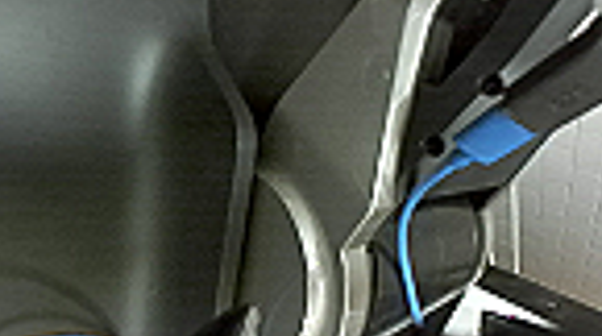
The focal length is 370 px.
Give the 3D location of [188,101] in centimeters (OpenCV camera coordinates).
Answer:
(-5.4, -3.2, 18.0)

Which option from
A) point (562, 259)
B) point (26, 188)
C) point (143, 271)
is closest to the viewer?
point (26, 188)

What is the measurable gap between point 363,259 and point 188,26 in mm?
142

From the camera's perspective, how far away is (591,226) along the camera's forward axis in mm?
1250

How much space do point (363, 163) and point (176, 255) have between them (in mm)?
105

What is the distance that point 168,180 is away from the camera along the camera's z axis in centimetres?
18.4

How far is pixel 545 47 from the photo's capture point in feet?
0.454

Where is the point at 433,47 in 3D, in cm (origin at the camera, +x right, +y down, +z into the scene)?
(5.6, -5.1, 15.9)

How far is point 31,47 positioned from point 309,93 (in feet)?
0.382

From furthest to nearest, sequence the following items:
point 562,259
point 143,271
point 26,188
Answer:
point 562,259, point 143,271, point 26,188

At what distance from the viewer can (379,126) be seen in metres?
0.155

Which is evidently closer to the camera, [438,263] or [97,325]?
[97,325]

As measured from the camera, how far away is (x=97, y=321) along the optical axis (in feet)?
0.587

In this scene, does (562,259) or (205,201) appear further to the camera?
(562,259)

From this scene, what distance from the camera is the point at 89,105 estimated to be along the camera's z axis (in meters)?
0.166

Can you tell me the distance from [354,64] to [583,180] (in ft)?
4.271

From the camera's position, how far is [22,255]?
0.155 m

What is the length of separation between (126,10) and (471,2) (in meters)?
0.154

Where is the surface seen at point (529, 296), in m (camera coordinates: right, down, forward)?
(0.509, 0.288, 0.828)

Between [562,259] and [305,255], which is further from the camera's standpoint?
[562,259]

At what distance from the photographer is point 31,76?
0.150m

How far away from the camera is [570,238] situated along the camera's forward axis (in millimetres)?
1359

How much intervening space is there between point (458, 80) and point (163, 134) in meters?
0.135
